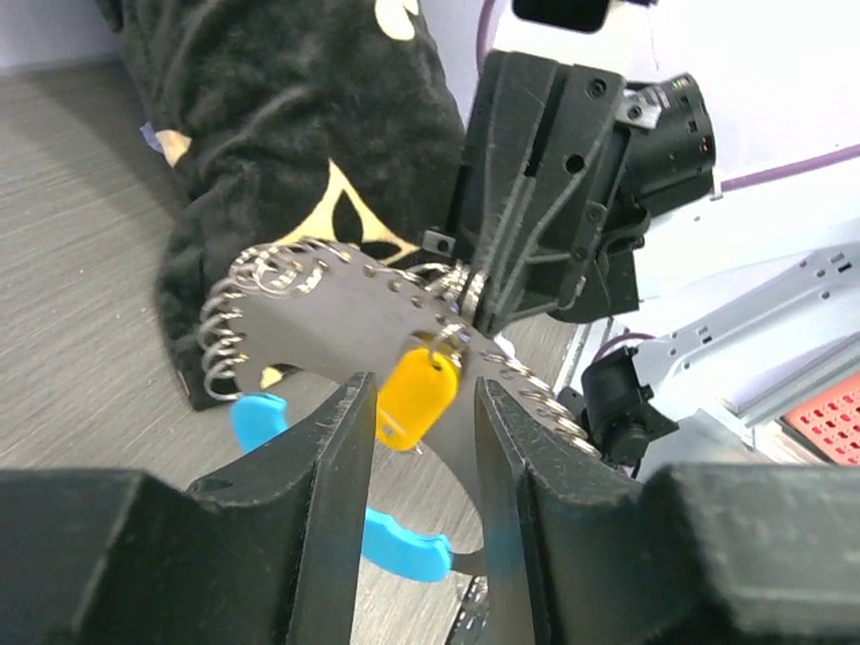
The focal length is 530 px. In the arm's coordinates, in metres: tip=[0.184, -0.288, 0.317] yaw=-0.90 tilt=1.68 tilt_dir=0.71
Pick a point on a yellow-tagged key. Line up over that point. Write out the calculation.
Yellow-tagged key: at (414, 390)
Spot straight below the gripper: below the image
Error right in the image ≈ 0.007 m
Error up in the image ≈ 0.016 m
Image right, in the arm's axes = (cos(yaw), sin(yaw)) = (cos(-0.90), sin(-0.90)) = (0.622, -0.783)
Image up, in the arm's axes = (-sin(yaw), cos(yaw)) = (0.783, 0.622)
Move = error right × image right + error up × image up = 0.007 × (0.622, -0.783) + 0.016 × (0.783, 0.622) = (0.017, 0.004) m
New position = tip + move = (0.184, -0.288) + (0.017, 0.004) = (0.201, -0.284) m
Length of the move = √(0.017² + 0.004²) = 0.017 m
Already lined up (within 0.02 m)? 0.017 < 0.02, so yes
